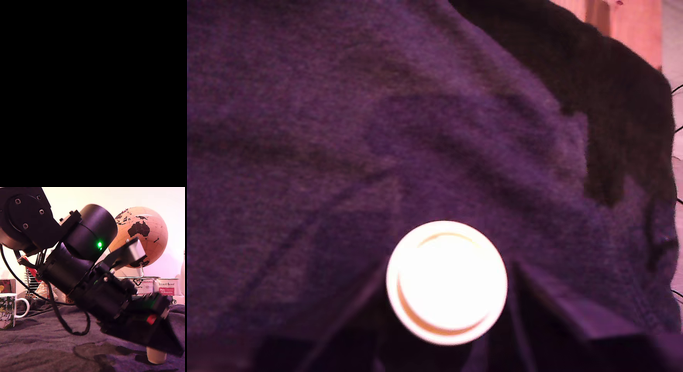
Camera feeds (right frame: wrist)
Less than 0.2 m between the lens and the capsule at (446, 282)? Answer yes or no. Yes
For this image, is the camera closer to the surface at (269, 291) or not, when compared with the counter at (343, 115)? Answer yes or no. Yes
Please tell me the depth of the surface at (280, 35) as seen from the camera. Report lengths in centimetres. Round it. About 17 cm.
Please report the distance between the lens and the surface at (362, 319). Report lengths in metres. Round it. It's about 0.10 m away.
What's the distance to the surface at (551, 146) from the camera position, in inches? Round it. Looks like 7 in.
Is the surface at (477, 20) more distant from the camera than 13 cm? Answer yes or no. Yes
